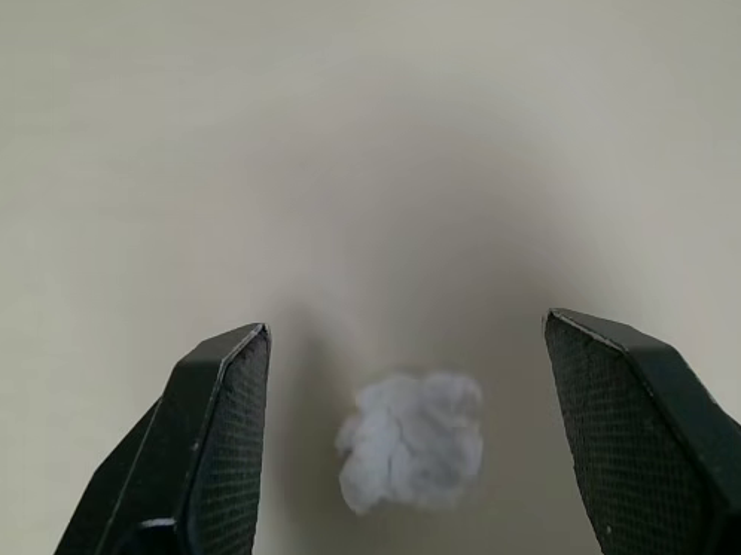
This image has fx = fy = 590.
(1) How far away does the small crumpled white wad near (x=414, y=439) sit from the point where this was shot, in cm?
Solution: 12.3 cm.
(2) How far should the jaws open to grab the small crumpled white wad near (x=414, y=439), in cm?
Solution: 3.2 cm.
